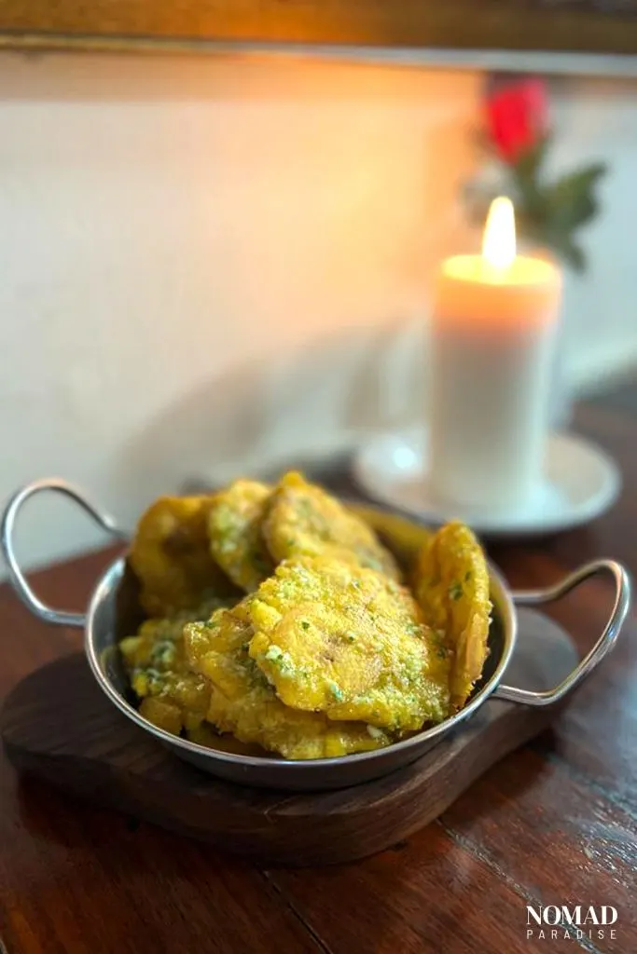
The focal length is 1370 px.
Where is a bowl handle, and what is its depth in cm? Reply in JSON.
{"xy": [601, 642], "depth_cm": 50.5}
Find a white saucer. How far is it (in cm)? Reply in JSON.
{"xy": [546, 513], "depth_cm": 69.6}
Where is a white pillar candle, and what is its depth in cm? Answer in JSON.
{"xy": [490, 373], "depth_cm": 67.4}
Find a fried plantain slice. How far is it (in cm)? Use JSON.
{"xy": [261, 701], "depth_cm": 48.0}
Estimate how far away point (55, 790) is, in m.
0.526
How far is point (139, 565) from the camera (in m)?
0.553
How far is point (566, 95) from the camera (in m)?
0.873
